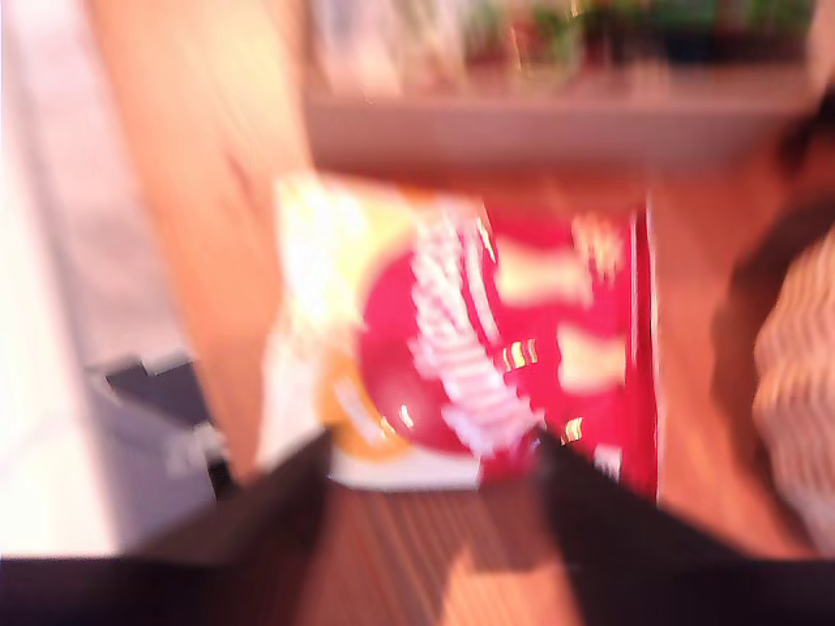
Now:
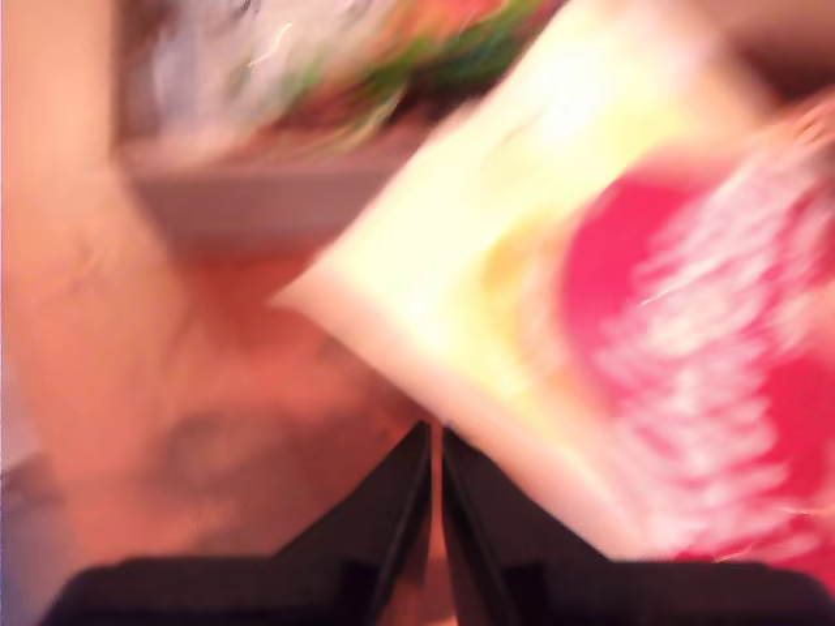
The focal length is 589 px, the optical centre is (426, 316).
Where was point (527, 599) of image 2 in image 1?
on the gripper
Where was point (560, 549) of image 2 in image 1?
on the gripper
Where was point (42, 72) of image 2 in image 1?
out of view
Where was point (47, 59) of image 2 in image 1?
out of view
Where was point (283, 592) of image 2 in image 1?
on the gripper
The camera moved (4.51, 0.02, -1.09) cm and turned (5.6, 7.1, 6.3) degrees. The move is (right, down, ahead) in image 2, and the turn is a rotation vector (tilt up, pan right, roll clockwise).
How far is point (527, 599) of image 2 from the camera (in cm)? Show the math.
Same point in image 1: it moves with the camera, so can't triangulate
Depth: about 6.2 cm
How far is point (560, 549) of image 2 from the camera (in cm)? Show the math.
Same point in image 1: it moves with the camera, so can't triangulate
Depth: about 8.0 cm
